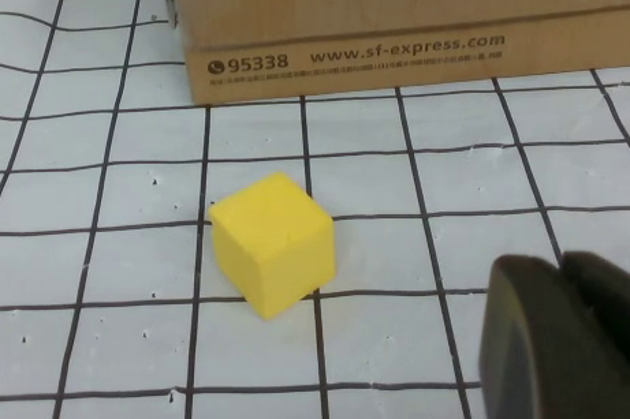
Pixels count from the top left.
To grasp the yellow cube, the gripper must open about 5cm.
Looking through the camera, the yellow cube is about 29cm away.
